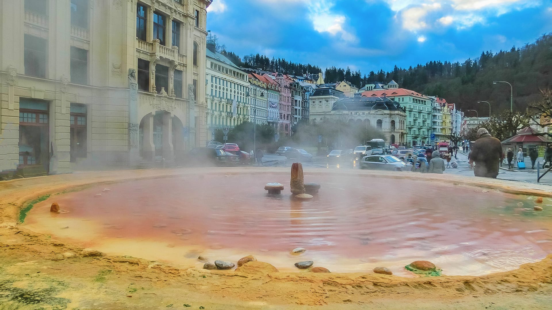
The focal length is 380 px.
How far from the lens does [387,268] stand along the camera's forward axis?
456cm

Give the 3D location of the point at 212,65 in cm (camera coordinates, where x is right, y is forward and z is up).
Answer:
(-1002, 5978, 1408)

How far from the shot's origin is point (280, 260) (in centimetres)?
490

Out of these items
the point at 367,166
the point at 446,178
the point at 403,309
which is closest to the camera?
the point at 403,309

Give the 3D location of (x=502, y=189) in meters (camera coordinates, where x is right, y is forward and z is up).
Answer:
(6.71, 11.30, -1.02)

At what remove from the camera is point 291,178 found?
35.5 feet

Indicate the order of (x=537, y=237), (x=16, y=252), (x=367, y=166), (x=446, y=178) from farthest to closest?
(x=367, y=166) → (x=446, y=178) → (x=537, y=237) → (x=16, y=252)

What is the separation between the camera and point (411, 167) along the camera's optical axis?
21.8 m

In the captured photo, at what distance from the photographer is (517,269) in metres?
4.18

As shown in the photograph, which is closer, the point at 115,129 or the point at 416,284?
the point at 416,284

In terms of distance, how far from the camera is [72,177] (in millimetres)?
13273

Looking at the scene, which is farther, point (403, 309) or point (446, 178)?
point (446, 178)

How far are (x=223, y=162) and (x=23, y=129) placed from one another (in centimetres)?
1165

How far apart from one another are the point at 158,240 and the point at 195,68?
28636mm

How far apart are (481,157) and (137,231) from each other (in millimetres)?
11373

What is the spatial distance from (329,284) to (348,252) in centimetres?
171

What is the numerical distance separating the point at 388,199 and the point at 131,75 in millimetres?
20058

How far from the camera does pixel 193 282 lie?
3688 mm

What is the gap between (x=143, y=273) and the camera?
390 centimetres

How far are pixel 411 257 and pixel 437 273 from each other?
0.70 metres

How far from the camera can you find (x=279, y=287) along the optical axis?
11.8 feet

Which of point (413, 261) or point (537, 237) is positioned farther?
point (537, 237)

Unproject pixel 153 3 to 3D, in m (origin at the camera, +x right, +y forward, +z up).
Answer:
(-8.68, 27.00, 10.71)
